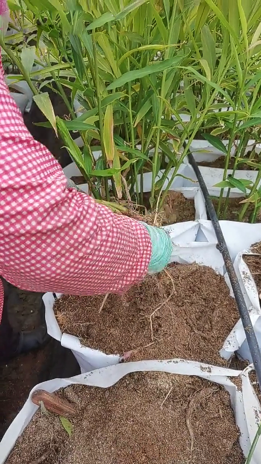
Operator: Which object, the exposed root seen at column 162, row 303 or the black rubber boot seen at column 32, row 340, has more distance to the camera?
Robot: black rubber boot
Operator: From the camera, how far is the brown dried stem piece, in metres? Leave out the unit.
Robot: 0.88
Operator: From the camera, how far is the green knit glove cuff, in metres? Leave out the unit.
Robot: 0.82
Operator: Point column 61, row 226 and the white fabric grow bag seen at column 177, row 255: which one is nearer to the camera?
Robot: point column 61, row 226
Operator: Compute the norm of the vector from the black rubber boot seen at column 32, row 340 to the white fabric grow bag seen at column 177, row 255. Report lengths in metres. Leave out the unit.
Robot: 0.38
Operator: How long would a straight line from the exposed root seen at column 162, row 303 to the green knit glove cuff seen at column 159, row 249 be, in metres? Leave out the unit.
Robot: 0.19
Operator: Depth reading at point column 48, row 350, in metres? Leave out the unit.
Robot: 1.17
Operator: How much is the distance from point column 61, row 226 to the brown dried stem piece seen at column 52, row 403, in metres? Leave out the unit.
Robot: 0.40
